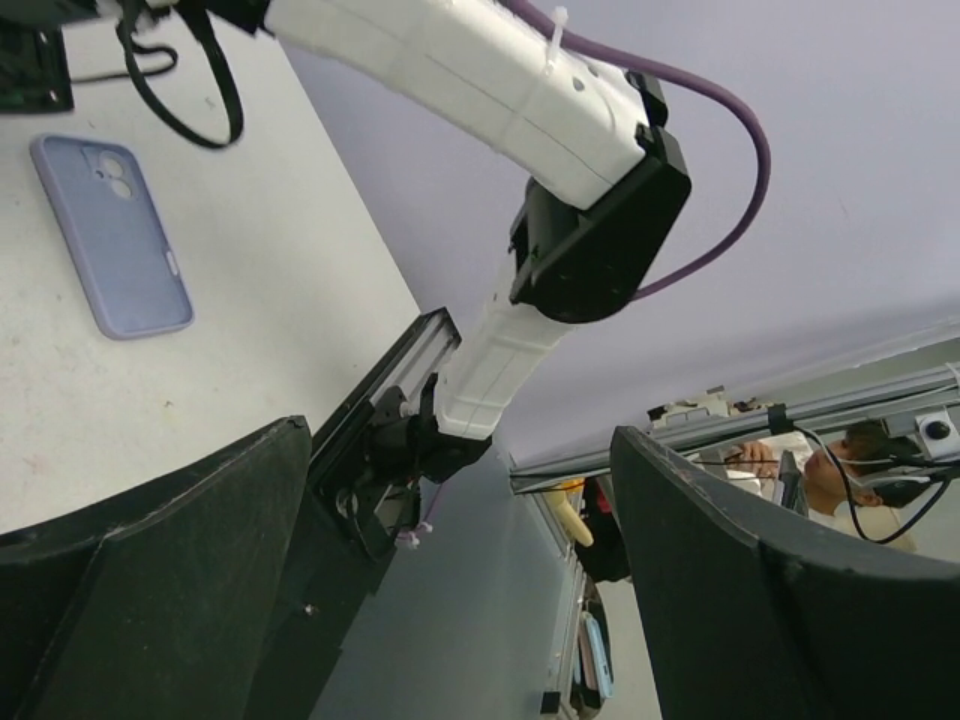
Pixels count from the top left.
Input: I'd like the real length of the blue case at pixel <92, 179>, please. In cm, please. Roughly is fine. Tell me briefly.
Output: Best guess, 15 cm.
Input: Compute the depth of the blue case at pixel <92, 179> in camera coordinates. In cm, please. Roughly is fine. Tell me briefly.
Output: Looks like 43 cm.
